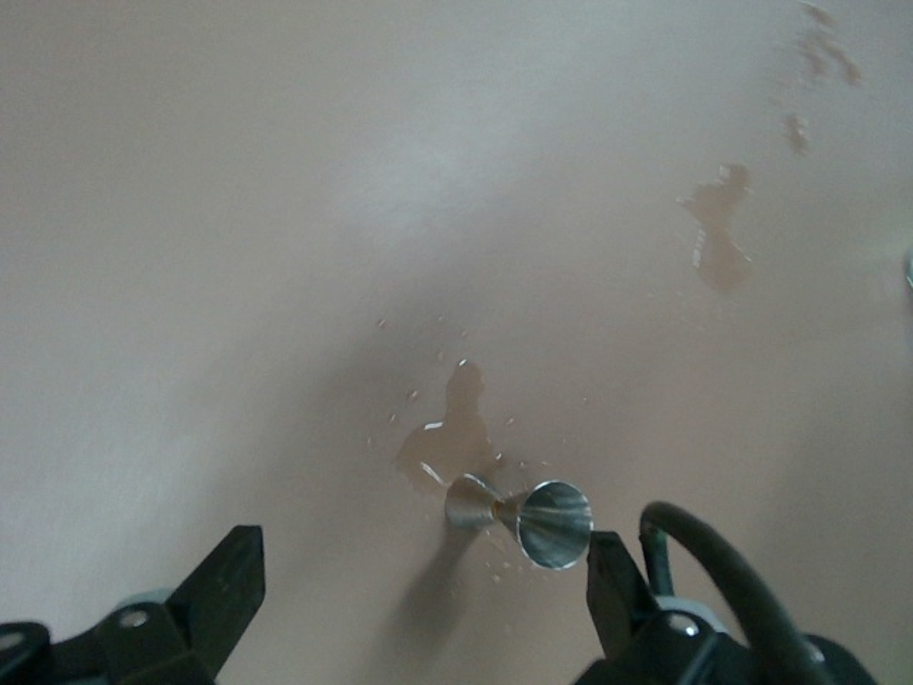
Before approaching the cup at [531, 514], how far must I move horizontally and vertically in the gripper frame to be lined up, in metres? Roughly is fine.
right 0.05, down 0.05

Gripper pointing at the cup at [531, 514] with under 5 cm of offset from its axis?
No

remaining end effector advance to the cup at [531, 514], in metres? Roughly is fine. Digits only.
0.15

